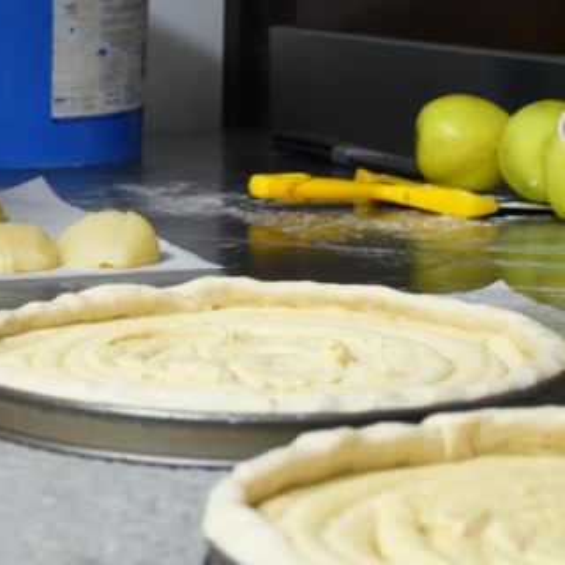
Prompt: Before the grasp: does the green apple located at column 459, row 142 fit within a 0.037 m grip aperture?
Response: no

Prompt: Which is the closer of the two, the green apple located at column 459, row 142 or the swirled cream filling located at column 248, row 361?
Response: the swirled cream filling

